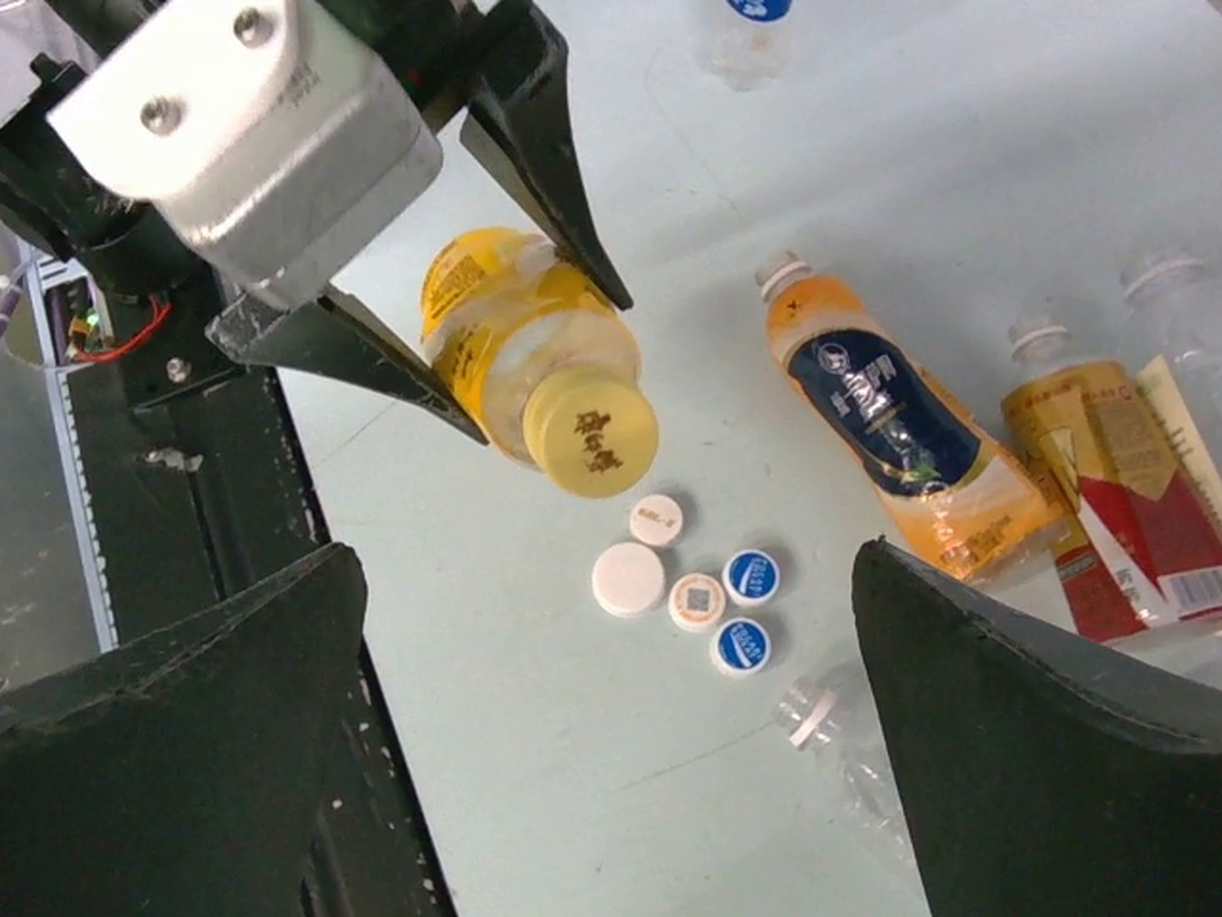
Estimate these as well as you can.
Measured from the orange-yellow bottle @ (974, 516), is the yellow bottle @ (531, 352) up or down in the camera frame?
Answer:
Up.
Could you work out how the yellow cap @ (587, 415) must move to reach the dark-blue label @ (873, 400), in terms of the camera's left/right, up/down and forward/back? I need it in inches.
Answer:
Right: 5.6 inches, then up: 0.8 inches, then forward: 9.3 inches.
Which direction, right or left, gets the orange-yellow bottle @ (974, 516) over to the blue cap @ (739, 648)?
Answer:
Left.
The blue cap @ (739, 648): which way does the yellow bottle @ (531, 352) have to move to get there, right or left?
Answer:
Right.
